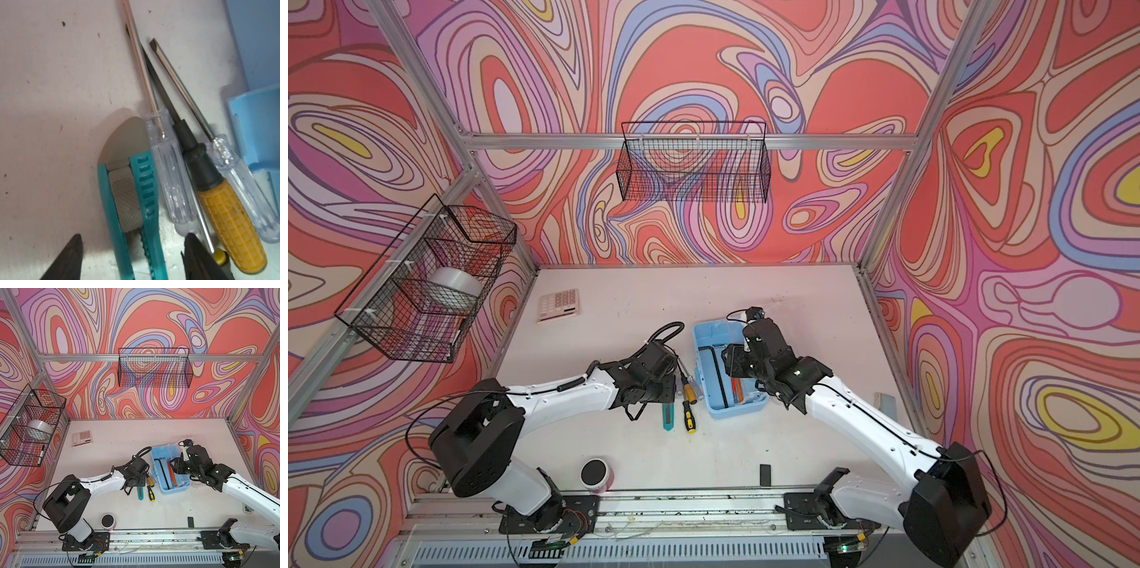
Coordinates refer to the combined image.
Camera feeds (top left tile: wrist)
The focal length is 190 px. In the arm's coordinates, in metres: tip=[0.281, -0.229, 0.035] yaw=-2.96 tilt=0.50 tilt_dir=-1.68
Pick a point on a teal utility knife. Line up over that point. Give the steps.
Teal utility knife: at (131, 196)
Where the gripper would land: (126, 234)
Gap right in the image ≈ 0.003 m
Gap up in the image ≈ 0.021 m
Image right, in the arm's axes = (cos(yaw), sin(yaw)) = (cos(-2.96), sin(-2.96)) = (-0.984, -0.181)
Image up, in the arm's axes = (-sin(yaw), cos(yaw)) = (0.181, -0.984)
Move = gap right * image right + gap up * image up = 0.003 * (-0.984, -0.181) + 0.021 * (0.181, -0.984) = (0.001, -0.021) m
New position = tip + move = (0.281, -0.229) + (0.001, -0.021) = (0.282, -0.250) m
Distance to move = sqrt(0.001^2 + (-0.021)^2) = 0.021 m
Lined up before the move (within 0.02 m)? 0.021 >= 0.02, so no
